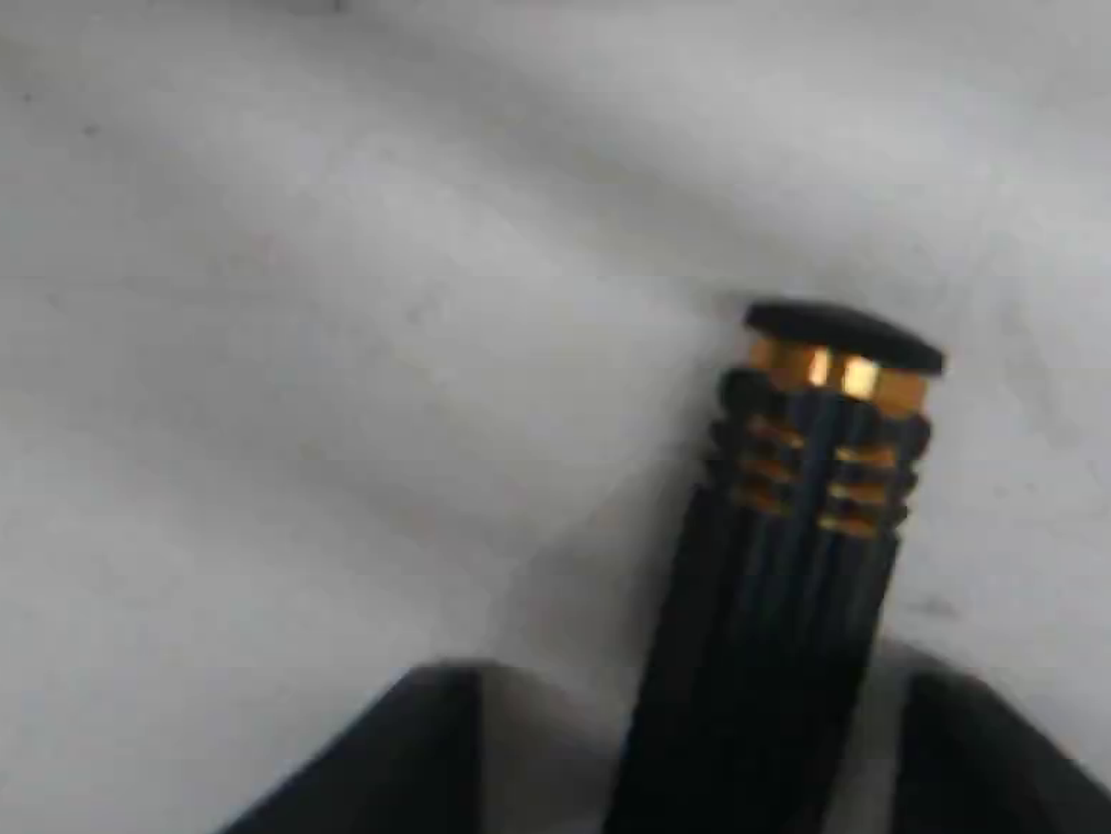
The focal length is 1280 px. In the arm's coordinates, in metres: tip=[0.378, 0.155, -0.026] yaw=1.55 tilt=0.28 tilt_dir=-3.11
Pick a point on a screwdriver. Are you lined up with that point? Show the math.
Screwdriver: at (795, 575)
Spot straight below the gripper: (690, 768)
Gap right in the image ≈ 0.008 m
Gap up in the image ≈ 0.020 m
Image right, in the arm's axes = (cos(yaw), sin(yaw)) = (cos(1.55), sin(1.55)) = (0.021, 1.000)
Image up, in the arm's axes = (-sin(yaw), cos(yaw)) = (-1.000, 0.021)
Move = gap right * image right + gap up * image up = 0.008 * (0.021, 1.000) + 0.020 * (-1.000, 0.021) = (-0.020, 0.008) m
New position = tip + move = (0.378, 0.155) + (-0.020, 0.008) = (0.358, 0.163) m
Length of the move = sqrt((-0.020)^2 + 0.008^2) = 0.022 m
Lined up (within 0.02 m)? 0.022 >= 0.02, so no
